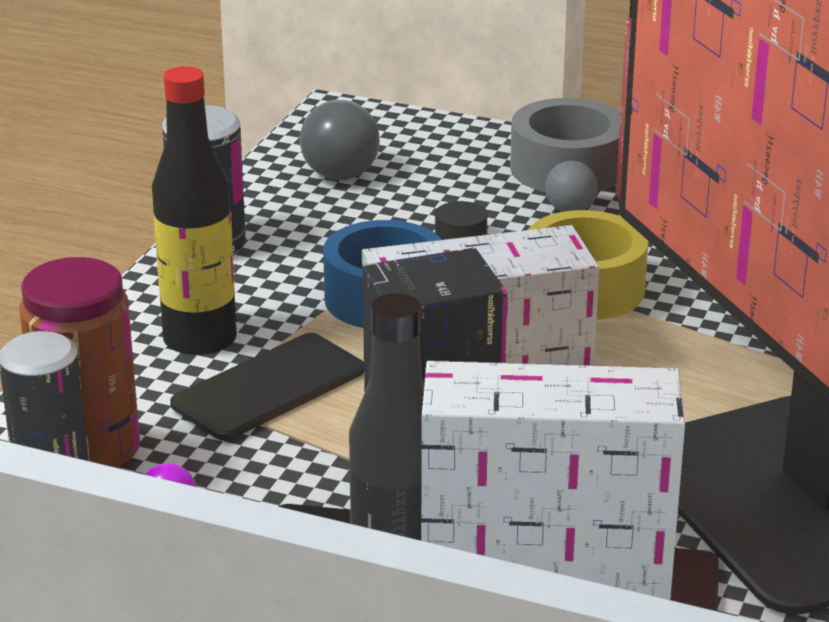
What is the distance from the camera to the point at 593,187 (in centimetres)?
180.1

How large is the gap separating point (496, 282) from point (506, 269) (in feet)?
0.72

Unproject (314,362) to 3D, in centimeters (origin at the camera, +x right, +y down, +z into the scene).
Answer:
(-7.8, 4.0, 158.7)

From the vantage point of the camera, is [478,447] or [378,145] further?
[378,145]

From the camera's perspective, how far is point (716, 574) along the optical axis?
136.2cm

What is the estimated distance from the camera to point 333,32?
2942mm

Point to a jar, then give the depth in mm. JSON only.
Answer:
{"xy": [100, 342], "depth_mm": 1414}

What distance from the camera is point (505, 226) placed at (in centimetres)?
180.1

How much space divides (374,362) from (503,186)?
652 millimetres

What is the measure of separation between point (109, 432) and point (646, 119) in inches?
18.18

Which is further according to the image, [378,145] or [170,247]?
[378,145]

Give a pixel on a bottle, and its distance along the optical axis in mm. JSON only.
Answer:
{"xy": [193, 225], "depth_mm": 1555}

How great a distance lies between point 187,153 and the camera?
5.044 ft

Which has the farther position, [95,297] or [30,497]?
[95,297]

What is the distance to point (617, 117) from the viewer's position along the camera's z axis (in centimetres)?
188.3

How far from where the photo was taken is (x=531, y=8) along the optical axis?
2806 mm

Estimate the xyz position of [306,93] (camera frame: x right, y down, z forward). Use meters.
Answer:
(-0.162, -0.324, 3.011)

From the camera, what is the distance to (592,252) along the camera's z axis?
1.73 m

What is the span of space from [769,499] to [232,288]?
462 millimetres
